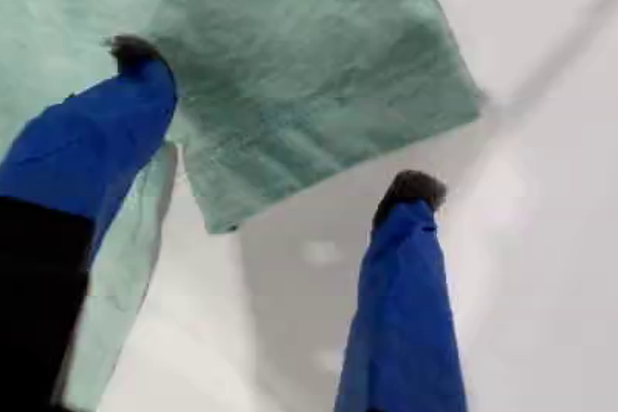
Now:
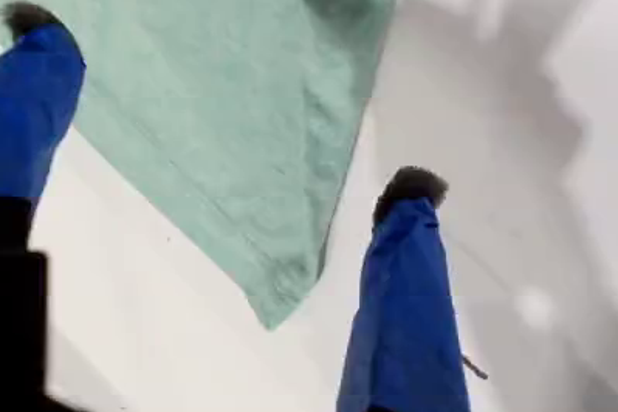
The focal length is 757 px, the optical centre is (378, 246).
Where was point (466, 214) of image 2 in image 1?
[145, 337]
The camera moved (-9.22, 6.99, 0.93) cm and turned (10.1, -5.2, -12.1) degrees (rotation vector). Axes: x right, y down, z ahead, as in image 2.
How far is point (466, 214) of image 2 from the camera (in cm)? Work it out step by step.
Same point in image 1: (145, 337)
Lens distortion: small
With the camera's turn undone = (145, 337) rotated by (-10.1, 5.2, 12.1) degrees = (184, 427)
Disparity in x = 184 - 466 = -282 px
Pixels from centre = 184 - 378 = -194 px
Depth = (focal length · move right - pixels from centre · move ahead) / disparity = (757 · (-9.22) - (-194) · 0.93) / (-282) = (-6979.54 - (-180.42)) / (-282) = -6799.12 / (-282) = 24.1 cm
